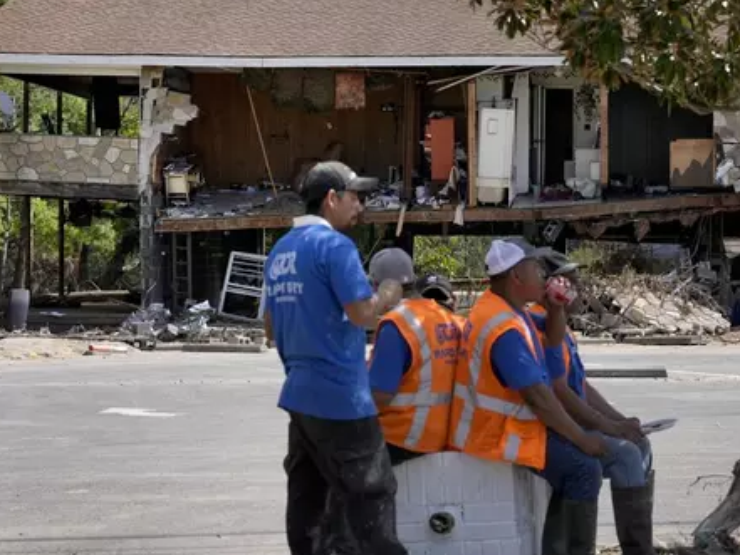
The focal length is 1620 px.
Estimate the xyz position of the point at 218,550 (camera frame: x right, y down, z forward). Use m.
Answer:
(-0.83, 1.51, 8.96)

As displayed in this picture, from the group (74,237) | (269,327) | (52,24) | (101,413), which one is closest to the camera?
(269,327)

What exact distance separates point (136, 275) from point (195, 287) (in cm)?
1453

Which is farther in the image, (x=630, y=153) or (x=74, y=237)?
(x=74, y=237)

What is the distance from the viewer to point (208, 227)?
96.8 feet

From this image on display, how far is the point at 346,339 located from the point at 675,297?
21112 mm

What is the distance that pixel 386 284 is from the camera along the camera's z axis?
23.0 ft

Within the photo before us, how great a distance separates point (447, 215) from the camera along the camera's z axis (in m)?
29.2

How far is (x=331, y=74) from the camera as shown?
99.8 feet

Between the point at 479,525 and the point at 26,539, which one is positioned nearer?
the point at 479,525

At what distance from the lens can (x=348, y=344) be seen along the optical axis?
22.2 ft

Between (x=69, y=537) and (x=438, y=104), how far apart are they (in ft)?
75.1

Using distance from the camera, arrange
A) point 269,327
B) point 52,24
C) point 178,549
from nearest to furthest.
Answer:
1. point 269,327
2. point 178,549
3. point 52,24

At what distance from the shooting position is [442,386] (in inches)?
296

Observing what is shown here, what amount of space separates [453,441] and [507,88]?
22.7 meters

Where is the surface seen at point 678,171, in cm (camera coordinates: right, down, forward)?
(551, -189, 2871)

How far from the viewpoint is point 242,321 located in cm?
2909

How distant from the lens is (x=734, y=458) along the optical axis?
11.9 m

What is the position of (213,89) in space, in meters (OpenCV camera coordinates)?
(-3.15, -3.79, 32.78)

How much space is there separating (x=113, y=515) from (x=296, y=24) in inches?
865

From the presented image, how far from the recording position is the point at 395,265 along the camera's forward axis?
7532 millimetres

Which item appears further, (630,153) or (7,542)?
(630,153)

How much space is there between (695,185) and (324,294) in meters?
22.7
